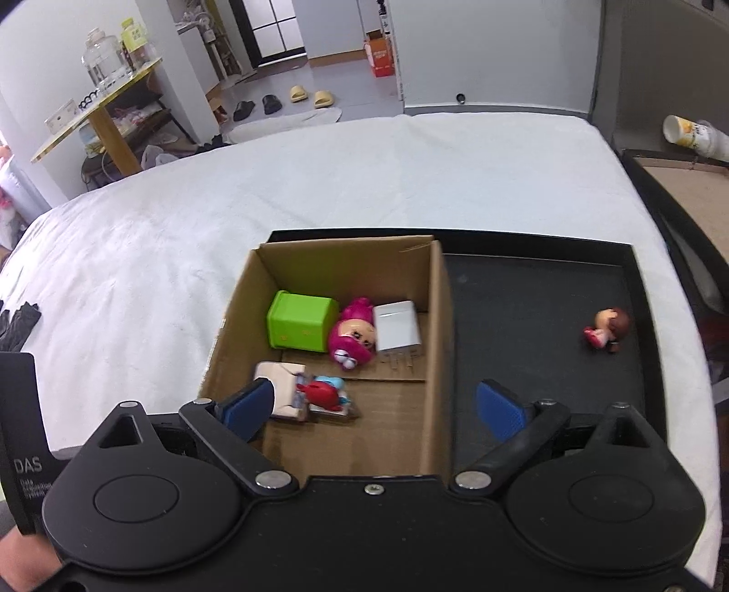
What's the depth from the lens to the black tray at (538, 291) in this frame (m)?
0.288 m
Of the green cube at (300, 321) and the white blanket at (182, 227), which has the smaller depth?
The green cube
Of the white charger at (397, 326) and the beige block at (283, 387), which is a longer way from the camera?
The white charger
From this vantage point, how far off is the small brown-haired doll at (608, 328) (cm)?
23.1 cm
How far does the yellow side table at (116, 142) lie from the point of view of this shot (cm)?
75.6 cm
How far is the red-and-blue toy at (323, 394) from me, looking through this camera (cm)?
21.7 cm
